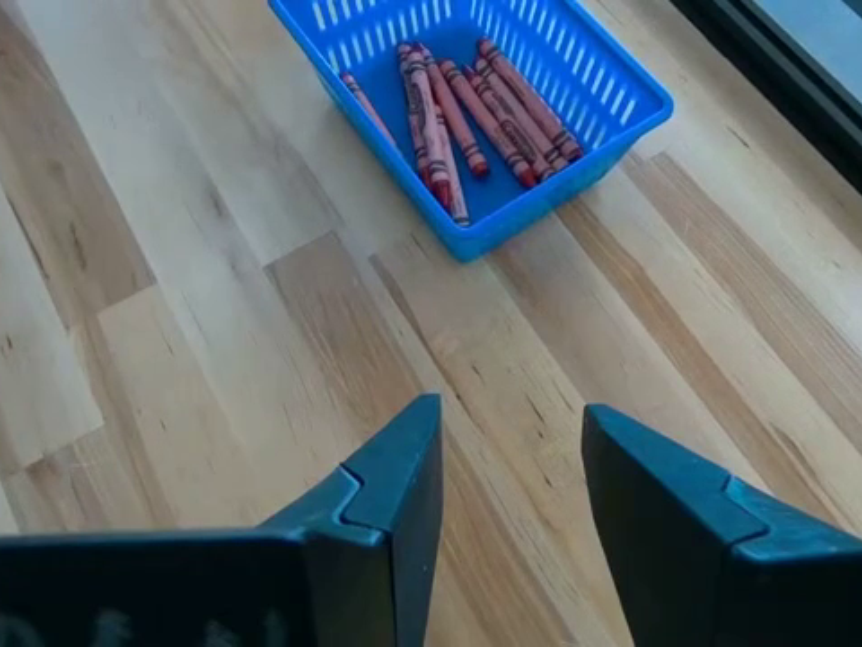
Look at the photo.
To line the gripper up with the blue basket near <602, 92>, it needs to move 4.9 centimeters right.
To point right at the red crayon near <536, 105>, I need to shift 2.0 centimeters right and 5.6 centimeters up.
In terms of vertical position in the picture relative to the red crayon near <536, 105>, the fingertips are further down.
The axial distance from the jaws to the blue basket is 19.5 centimeters.
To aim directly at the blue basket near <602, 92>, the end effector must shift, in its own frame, up.
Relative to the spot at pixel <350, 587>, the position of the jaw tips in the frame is higher.
